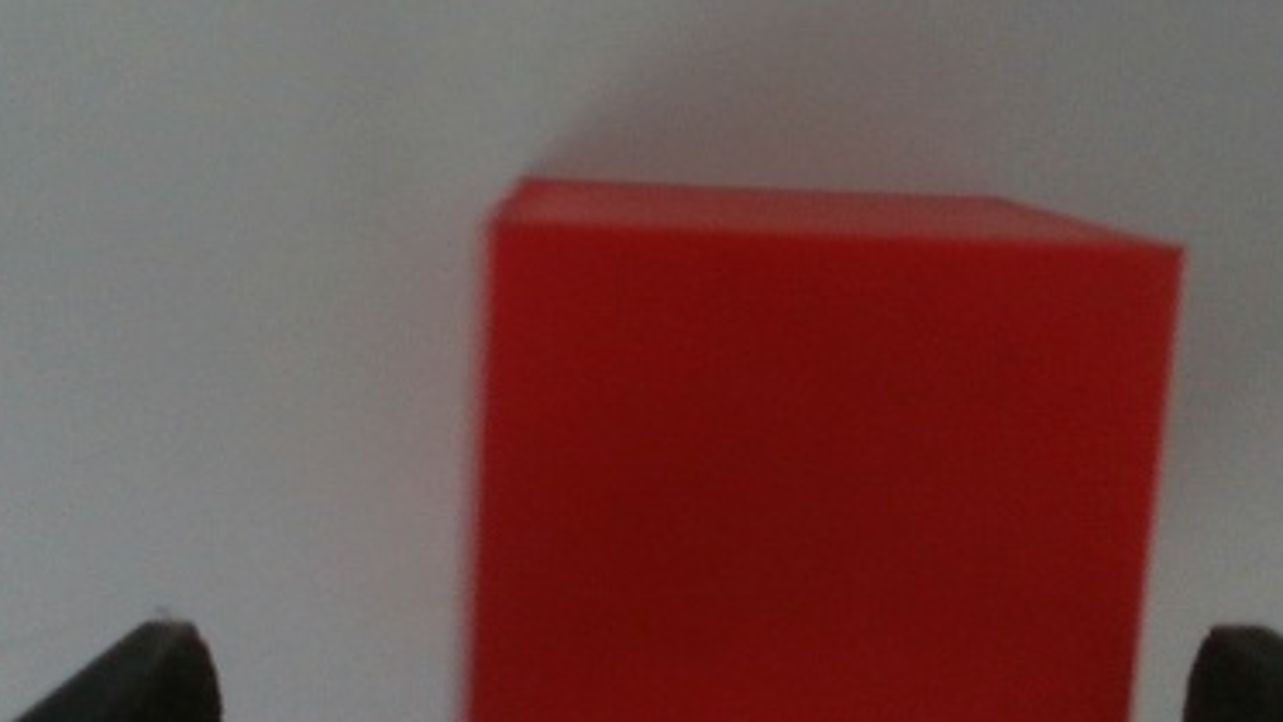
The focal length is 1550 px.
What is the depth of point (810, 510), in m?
0.110
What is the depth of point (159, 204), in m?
0.159
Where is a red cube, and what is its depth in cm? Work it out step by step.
Location: (823, 386)
Edge pixels: (475, 538), (1142, 572)
Apparent span = √((1142 − 475)² + (572 − 538)²) = 668 px
Real span ≈ 4.8 cm
Depth = focal length × real span ÷ apparent span = 1550 × 4.8 ÷ 668 = 11.1 cm
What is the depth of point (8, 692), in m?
0.167
